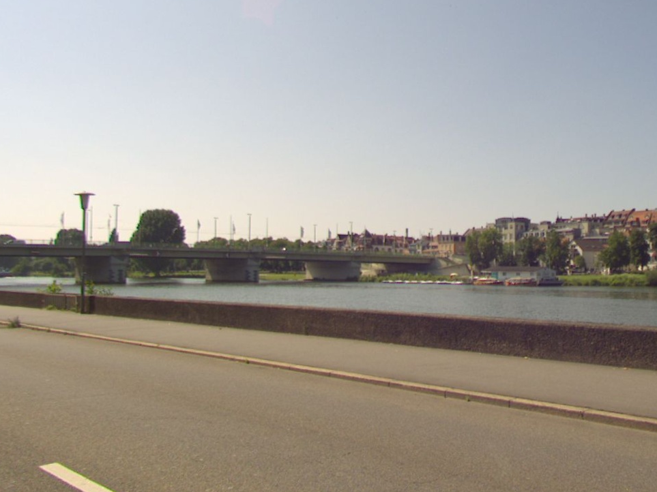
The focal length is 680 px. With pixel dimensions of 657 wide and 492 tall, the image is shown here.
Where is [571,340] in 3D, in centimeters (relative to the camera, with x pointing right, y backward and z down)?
(374, -1007, 142)

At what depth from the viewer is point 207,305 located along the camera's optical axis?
60.5 feet

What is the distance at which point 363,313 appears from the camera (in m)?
14.0

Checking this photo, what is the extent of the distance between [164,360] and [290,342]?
9.61 ft

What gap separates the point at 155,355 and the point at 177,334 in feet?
11.8

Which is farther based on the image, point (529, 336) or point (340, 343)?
point (340, 343)

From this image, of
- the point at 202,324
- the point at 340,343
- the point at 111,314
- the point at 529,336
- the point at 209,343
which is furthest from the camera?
the point at 111,314

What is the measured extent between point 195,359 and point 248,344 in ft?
5.65

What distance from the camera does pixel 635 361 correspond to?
9234 mm

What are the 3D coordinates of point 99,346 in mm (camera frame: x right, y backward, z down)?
(-4674, -15161, 2047)

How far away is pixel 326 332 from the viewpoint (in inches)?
576

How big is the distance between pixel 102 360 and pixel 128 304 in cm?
950

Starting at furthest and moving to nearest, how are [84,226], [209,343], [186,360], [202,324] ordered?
[84,226]
[202,324]
[209,343]
[186,360]

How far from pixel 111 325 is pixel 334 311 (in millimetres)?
8371

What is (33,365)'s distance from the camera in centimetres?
1179

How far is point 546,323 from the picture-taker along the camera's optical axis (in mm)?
10657

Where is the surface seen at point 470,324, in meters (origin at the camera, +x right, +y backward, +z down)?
(2.48, -11.63, 1.34)

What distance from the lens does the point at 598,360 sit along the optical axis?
970cm

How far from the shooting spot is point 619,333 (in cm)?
948

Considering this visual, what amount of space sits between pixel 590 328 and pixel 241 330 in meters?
9.43

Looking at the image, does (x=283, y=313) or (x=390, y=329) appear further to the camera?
(x=283, y=313)

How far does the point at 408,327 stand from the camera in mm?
12754

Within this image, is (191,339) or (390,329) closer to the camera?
(390,329)
